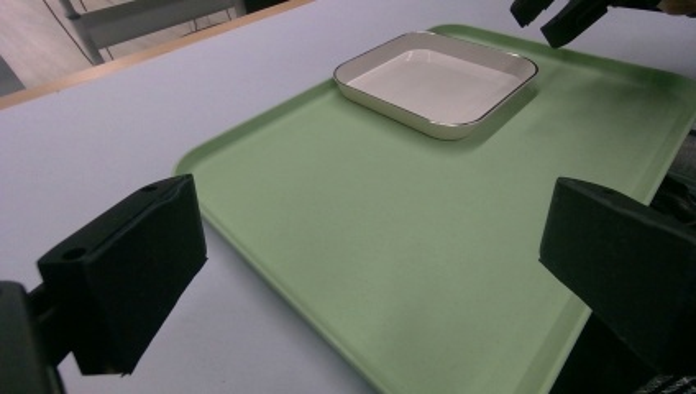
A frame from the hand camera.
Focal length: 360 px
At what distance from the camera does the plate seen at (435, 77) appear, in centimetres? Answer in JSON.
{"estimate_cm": 35.6}
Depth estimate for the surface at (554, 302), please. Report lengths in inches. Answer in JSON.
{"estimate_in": 7.2}
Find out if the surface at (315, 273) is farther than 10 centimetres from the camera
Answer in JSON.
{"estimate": true}
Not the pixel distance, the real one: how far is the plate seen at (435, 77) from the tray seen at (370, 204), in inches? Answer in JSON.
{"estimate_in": 7.3}
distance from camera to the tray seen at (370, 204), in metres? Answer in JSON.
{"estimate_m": 0.239}
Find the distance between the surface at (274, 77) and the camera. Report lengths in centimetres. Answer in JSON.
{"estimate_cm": 38.3}
